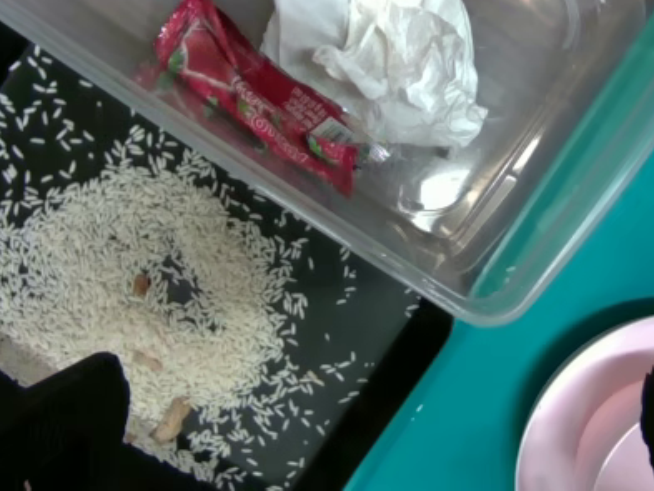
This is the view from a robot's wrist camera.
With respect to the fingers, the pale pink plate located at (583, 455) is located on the right.
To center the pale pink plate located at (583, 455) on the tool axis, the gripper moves 4 inches right and 8 inches down.
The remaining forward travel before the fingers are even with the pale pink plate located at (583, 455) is 6 inches.
